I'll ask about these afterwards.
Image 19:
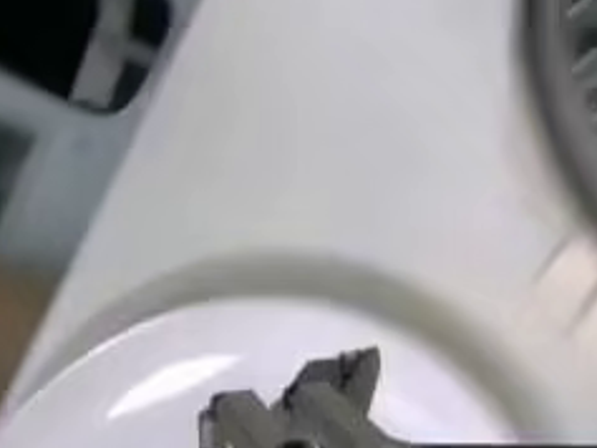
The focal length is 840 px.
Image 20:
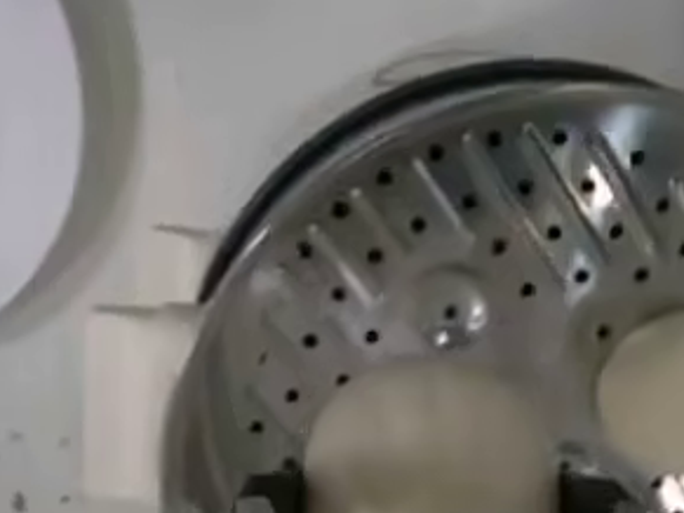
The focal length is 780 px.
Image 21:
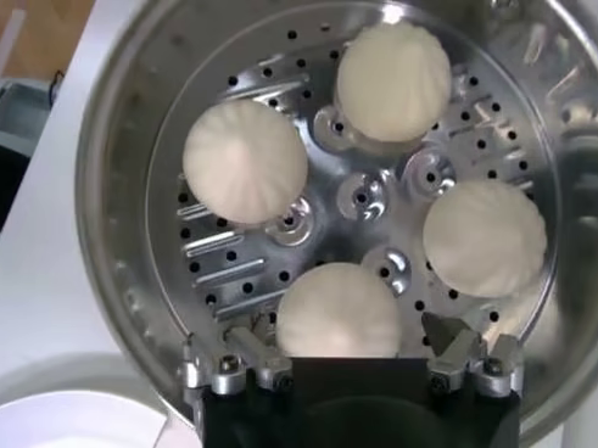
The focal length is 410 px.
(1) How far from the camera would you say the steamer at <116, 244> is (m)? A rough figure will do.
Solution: 0.21m.
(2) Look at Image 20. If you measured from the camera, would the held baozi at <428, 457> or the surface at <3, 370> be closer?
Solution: The held baozi at <428, 457>.
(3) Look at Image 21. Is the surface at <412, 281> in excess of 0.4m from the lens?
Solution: No.
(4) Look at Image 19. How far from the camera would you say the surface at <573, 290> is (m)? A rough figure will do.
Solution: 0.45m.
